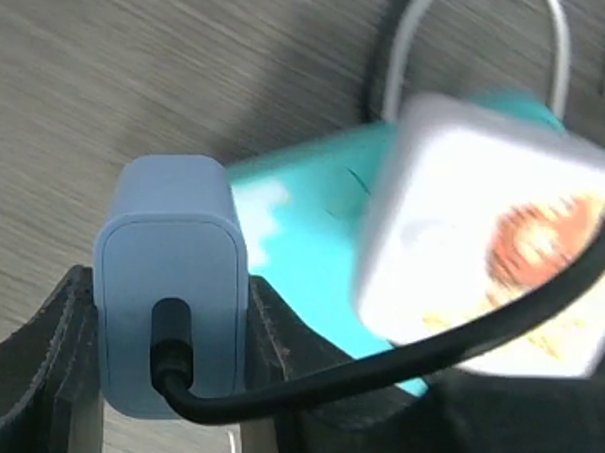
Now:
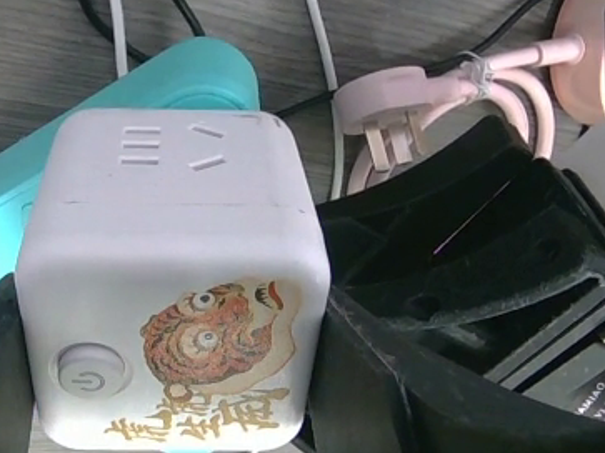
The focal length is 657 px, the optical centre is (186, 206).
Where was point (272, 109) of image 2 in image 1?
hidden
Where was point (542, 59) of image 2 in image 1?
out of view
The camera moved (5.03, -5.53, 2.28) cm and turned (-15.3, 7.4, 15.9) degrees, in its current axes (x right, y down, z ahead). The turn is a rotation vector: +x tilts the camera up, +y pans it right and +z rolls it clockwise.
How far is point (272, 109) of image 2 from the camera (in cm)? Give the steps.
Match in image 1: hidden, so can't triangulate
Estimated depth ≈ 27.1 cm
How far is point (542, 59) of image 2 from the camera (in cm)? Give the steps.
Match in image 1: out of view, so can't triangulate
Estimated depth ≈ 27.3 cm
